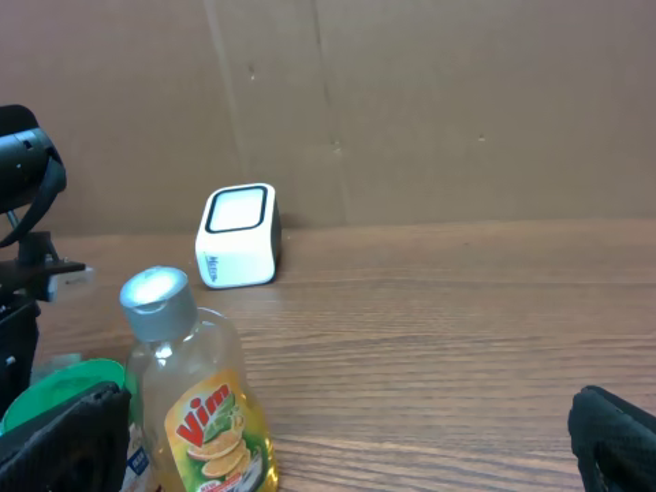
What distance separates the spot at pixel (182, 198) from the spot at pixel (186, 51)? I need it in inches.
About 8.6in.
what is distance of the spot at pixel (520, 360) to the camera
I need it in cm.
About 35.2cm.
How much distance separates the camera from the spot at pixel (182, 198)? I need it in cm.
About 71.0cm.
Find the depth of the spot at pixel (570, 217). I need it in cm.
About 56.4cm.
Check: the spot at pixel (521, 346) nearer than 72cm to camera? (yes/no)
Yes.
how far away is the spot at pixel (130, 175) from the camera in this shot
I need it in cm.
About 71.7cm.
